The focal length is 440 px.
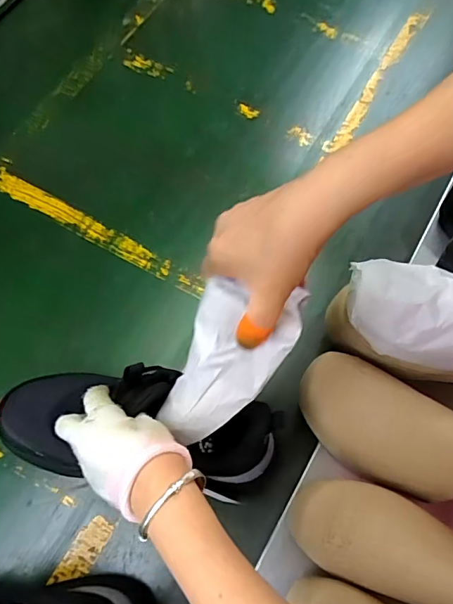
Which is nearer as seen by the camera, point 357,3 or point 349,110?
point 349,110

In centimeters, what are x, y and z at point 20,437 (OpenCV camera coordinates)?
(-20.7, 14.6, 45.7)

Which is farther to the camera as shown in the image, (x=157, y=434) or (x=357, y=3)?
(x=357, y=3)

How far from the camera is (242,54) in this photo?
0.80 m

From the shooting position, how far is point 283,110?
749mm

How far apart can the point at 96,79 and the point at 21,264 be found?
1.152 ft

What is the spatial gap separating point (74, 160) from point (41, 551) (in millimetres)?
538

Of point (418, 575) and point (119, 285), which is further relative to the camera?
point (119, 285)

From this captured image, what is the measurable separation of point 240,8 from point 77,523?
873mm

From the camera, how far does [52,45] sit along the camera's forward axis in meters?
0.94

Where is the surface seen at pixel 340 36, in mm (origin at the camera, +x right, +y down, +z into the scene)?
(201, -434, 816)

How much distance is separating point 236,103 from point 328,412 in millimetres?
537

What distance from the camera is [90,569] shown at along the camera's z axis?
463 millimetres

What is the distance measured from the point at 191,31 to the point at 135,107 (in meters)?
0.18

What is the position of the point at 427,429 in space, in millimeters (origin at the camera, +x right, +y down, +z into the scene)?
(200, 131, 408)

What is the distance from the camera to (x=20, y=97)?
91.6cm

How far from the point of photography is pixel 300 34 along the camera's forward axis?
0.82 m

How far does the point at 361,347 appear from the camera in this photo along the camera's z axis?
48.1 centimetres

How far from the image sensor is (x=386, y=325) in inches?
16.63

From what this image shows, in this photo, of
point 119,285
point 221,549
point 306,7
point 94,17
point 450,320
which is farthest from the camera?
point 94,17

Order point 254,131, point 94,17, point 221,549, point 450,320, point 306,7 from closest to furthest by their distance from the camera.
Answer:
1. point 221,549
2. point 450,320
3. point 254,131
4. point 306,7
5. point 94,17

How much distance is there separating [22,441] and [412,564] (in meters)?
0.40

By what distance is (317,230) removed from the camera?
28.6cm
